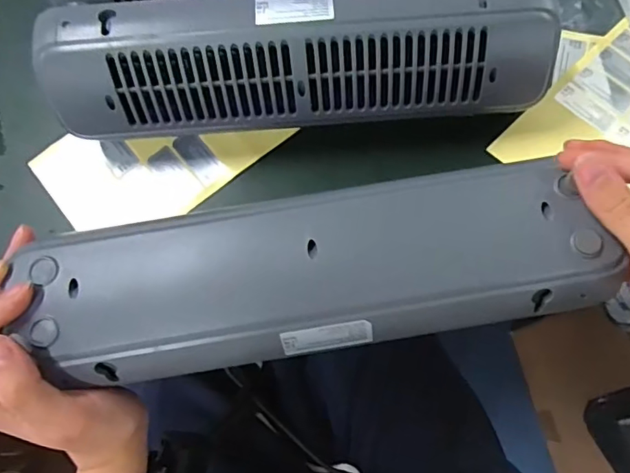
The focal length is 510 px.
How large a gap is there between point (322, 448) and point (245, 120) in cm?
30.9

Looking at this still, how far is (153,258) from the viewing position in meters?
0.261

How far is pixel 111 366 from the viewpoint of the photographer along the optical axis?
10.27 inches

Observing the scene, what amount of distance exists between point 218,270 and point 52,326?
8.3 cm

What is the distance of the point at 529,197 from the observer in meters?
0.253

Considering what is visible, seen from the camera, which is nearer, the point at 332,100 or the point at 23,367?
the point at 23,367

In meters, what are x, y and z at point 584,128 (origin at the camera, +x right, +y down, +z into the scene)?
(0.189, -0.076, 0.350)

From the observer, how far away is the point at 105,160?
0.375 meters

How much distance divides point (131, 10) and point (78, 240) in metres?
0.143

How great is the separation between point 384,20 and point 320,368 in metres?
0.317

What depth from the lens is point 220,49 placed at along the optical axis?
0.305 metres

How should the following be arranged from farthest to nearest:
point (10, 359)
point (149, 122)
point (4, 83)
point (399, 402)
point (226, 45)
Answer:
point (399, 402), point (4, 83), point (149, 122), point (226, 45), point (10, 359)

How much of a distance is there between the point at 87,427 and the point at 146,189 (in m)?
0.167

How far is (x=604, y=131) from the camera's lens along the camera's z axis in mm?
345

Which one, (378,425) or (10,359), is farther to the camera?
(378,425)

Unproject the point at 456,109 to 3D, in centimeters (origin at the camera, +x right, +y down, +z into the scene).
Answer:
(9.0, -8.1, 32.4)

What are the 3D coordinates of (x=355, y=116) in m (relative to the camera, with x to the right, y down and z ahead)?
(0.027, -0.077, 0.329)

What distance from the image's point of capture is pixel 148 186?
367mm

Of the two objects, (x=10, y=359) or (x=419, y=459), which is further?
(x=419, y=459)

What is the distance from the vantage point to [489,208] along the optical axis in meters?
0.255

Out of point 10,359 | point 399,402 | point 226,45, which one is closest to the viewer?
point 10,359

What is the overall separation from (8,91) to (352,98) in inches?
10.54

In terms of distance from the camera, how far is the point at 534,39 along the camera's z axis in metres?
0.298
